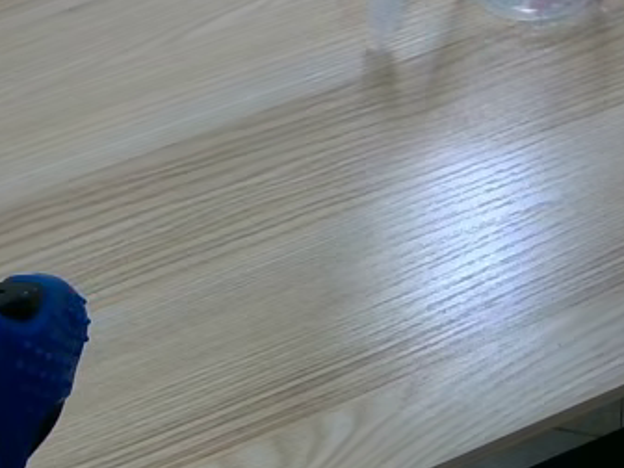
does the point at (153,420) sit closer to the lens than the point at (149,65) does
[a] No
[b] Yes
Answer:
b
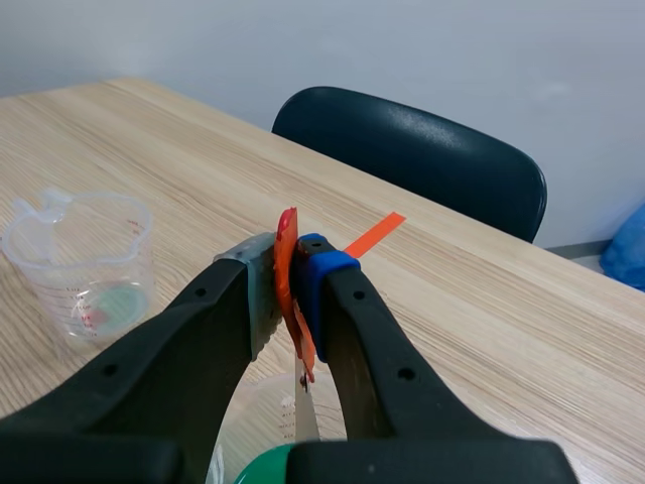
does the point at (509,199) sit closer to the lens than the point at (430,98) does
[a] No
[b] Yes
Answer:
b
